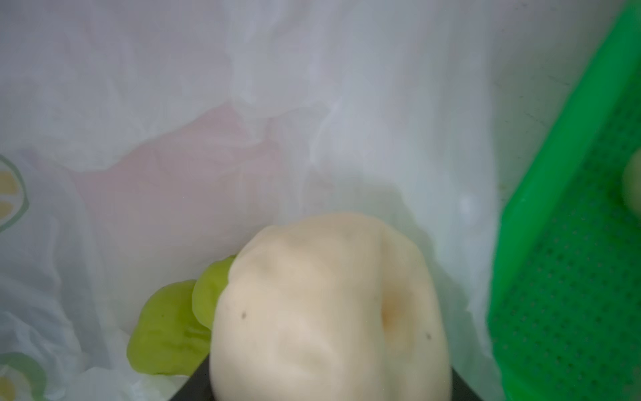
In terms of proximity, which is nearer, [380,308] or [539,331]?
[380,308]

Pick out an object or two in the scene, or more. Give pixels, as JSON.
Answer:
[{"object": "cream pear", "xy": [326, 304]}]

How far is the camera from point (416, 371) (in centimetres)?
6.4

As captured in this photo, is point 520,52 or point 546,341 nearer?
point 546,341

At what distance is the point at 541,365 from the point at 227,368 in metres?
0.22

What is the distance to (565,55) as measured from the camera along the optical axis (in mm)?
196

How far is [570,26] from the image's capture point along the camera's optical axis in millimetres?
201

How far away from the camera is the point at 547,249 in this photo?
0.553 feet

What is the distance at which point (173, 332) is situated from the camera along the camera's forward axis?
171mm

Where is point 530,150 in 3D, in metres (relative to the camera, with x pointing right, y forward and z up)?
(0.177, 0.186, 0.035)

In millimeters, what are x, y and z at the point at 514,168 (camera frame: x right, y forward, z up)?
(164, 186, 21)

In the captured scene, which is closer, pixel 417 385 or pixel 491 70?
pixel 417 385

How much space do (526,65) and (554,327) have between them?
0.666 ft

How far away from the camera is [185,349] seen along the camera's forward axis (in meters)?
0.17

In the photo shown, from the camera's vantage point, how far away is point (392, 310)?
79mm

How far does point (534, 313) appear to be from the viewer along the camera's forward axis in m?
0.16

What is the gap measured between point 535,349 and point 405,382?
0.558 ft

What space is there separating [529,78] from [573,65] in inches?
1.29
